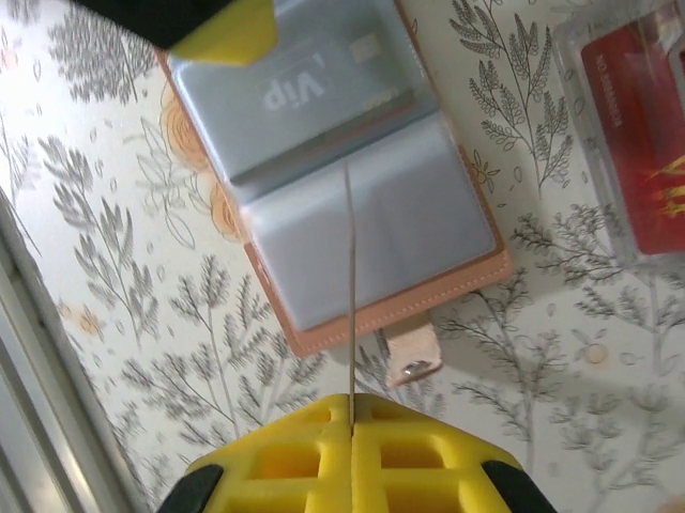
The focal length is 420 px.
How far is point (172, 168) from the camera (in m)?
0.20
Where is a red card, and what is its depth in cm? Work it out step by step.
Location: (628, 70)
Edge pixels: (632, 23), (635, 237)
Size in the image = √((635 - 632)² + (237 - 23)²) = 214 px
Actual size ≈ 7.9 cm
Distance from the camera = focal length × actual size / size in the image = 420 × 7.9 / 214 = 15.5 cm
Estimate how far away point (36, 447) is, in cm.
22.1
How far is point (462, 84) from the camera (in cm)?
17.5
